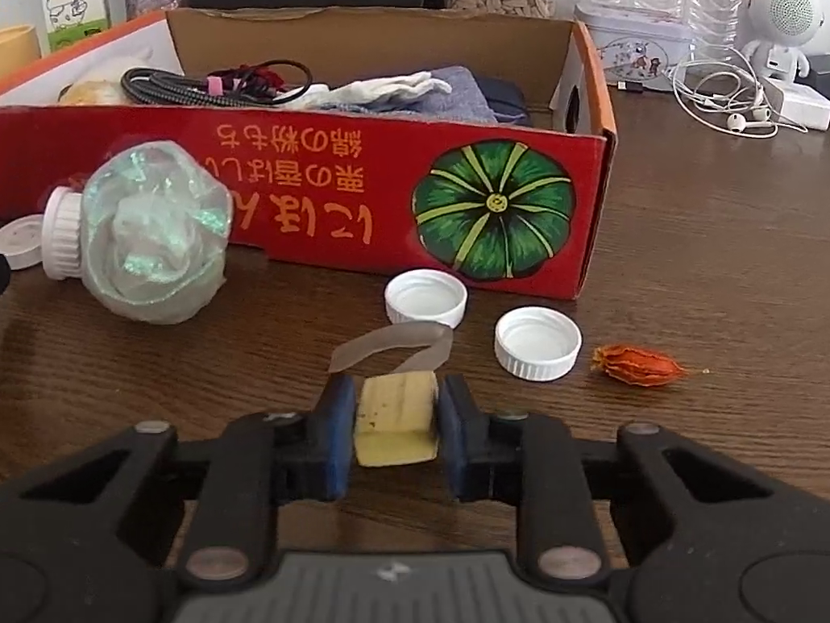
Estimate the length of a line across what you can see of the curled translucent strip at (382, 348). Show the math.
Actual span: about 4.1 cm
Edges: (333, 352), (452, 344)
Apparent span = sqrt((452 - 333)^2 + (352 - 344)^2) = 119 px
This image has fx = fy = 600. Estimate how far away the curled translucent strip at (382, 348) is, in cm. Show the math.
Distance = focal length * actual span / apparent span = 600 * 4.1 / 119 = 20.7 cm
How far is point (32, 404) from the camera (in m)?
0.182
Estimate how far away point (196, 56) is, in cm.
45.8
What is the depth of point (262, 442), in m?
0.085
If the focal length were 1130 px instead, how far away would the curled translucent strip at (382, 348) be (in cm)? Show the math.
Distance = focal length * actual span / apparent span = 1130 * 4.1 / 119 = 38.9 cm
